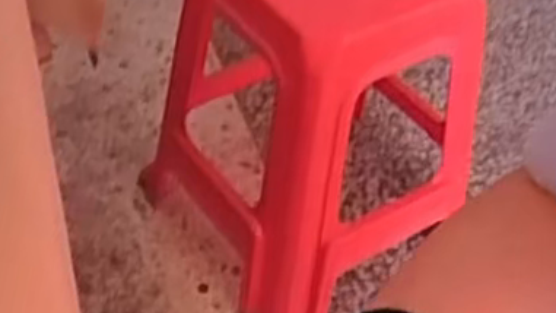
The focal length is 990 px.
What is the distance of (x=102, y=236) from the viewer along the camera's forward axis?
1.52m

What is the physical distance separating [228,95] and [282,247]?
445mm

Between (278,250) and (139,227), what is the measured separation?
307 millimetres

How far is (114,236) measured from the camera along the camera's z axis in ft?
5.00

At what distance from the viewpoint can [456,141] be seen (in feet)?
4.63

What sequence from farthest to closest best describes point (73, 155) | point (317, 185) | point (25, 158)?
1. point (73, 155)
2. point (317, 185)
3. point (25, 158)

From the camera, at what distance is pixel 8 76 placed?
27.31 inches

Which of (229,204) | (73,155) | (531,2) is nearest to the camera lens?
(229,204)

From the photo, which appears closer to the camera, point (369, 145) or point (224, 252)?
point (224, 252)

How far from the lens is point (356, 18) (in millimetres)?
1150

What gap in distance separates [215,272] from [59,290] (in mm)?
900

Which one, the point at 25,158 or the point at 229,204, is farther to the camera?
the point at 229,204

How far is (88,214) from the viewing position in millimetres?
1555

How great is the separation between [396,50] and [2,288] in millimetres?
748

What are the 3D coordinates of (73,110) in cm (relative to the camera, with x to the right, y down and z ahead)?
(-35.2, -8.0, 172.2)

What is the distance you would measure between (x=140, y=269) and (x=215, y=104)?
1.203 feet

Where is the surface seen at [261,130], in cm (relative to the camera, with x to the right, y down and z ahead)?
(-2.8, -4.5, 172.6)

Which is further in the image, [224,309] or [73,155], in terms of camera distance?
[73,155]

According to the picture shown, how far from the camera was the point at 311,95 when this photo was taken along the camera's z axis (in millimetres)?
1165

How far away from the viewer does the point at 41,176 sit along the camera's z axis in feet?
2.09

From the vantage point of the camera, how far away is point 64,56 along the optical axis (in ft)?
5.88

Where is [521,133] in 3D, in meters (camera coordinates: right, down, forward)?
(0.436, -0.040, 1.742)

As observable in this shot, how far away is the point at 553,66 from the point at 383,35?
87.2 centimetres
